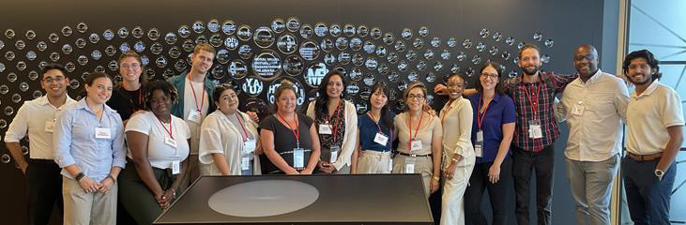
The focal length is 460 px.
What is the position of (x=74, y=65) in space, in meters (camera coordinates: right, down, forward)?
(-2.42, -0.43, 4.10)

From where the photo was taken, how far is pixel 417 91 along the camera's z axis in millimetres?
3494

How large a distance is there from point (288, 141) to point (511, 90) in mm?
1808

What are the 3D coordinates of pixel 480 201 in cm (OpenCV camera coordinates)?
(112, 72, 372)

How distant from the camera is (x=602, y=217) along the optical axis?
341cm

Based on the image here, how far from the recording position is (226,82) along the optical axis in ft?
13.4

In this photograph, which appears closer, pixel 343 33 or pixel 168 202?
pixel 168 202

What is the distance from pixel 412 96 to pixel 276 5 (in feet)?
4.95

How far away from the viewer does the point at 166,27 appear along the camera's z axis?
406 cm

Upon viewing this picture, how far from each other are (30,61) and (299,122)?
8.89 feet

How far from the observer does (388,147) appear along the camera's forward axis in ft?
11.7

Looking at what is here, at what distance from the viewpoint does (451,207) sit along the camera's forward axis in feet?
11.7

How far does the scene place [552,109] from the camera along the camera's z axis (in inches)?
140

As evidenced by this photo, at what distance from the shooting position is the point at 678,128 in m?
2.98

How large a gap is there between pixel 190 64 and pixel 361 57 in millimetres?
1540

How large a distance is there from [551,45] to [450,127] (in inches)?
53.4

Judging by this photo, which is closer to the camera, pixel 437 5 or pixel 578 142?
pixel 578 142

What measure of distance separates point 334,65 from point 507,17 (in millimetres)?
1616

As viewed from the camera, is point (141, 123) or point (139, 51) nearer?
point (141, 123)

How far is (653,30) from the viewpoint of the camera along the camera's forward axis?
4.28 meters

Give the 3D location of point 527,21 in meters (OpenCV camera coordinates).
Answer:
(1.67, -0.83, 4.11)
